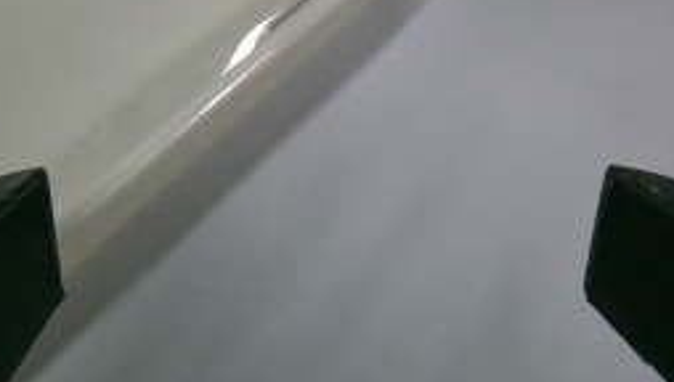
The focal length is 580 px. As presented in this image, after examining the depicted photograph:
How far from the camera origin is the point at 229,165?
15.4 cm

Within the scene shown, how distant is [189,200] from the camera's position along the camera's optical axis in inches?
5.85

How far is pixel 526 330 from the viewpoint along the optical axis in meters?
0.167

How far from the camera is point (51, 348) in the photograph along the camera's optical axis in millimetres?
130

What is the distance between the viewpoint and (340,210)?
160 mm

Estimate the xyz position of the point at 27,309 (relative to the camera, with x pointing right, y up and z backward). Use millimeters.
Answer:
(-44, -17, -78)

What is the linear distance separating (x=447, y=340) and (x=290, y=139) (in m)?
0.068

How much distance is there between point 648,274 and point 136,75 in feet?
0.419

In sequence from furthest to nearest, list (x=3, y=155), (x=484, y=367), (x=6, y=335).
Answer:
(x=484, y=367)
(x=3, y=155)
(x=6, y=335)

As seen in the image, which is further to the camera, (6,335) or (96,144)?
(96,144)

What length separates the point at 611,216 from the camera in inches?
3.54

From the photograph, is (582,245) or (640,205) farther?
(582,245)

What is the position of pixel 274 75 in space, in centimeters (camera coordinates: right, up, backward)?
(-1.8, 3.2, -15.9)

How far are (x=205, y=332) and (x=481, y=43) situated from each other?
0.122 meters

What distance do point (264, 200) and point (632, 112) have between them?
12.5 cm

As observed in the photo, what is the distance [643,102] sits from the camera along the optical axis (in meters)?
0.199

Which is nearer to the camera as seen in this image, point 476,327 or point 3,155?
point 3,155

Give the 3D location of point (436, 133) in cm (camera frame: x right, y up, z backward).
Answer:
(2.9, 1.7, -17.5)

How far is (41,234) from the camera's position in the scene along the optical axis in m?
0.080

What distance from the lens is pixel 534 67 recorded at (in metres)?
0.191

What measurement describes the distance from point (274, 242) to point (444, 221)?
0.049 meters

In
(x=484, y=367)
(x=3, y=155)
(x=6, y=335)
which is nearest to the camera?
(x=6, y=335)

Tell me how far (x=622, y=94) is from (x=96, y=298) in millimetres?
173
